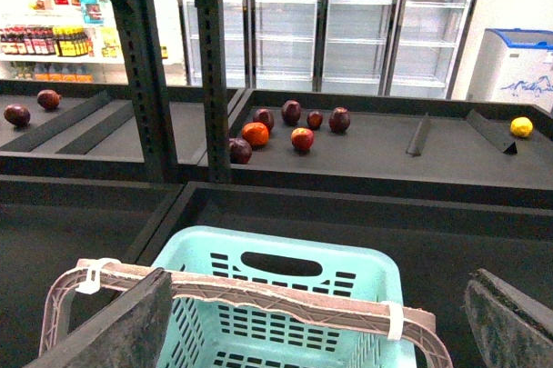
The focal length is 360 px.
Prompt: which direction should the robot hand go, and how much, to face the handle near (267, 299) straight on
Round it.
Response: 1 inch left, 5 inches down

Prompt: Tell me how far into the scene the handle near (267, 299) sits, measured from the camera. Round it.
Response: Approximately 10 inches

